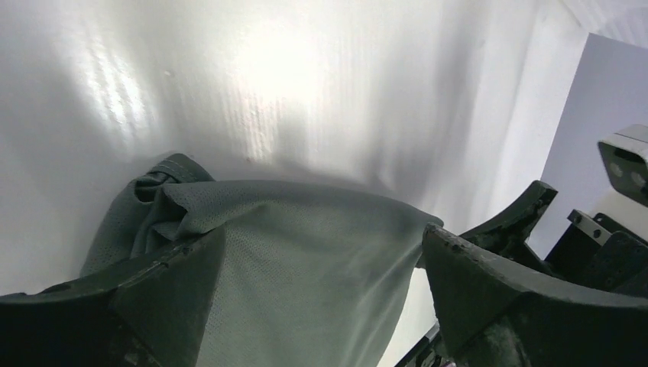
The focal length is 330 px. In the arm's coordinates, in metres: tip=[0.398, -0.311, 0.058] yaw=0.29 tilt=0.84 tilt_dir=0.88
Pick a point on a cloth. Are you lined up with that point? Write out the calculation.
Cloth: pixel (306, 261)
Spot straight below the gripper: (290, 210)
Offset right in the image ~ 0.011 m
Offset up in the image ~ -0.039 m
Image right, in the arm's axes = (cos(yaw), sin(yaw)) = (cos(0.29), sin(0.29)) = (0.958, 0.286)
Image up, in the arm's axes = (-sin(yaw), cos(yaw)) = (-0.286, 0.958)
Move = offset right * image right + offset up * image up = 0.011 * (0.958, 0.286) + (-0.039) * (-0.286, 0.958) = (0.022, -0.034) m
Target = tip + move = (0.398, -0.311) + (0.022, -0.034) = (0.420, -0.345) m
Length of the move = sqrt(0.022**2 + (-0.034)**2) = 0.040 m
Lined up (within 0.02 m)? 0.040 >= 0.02, so no
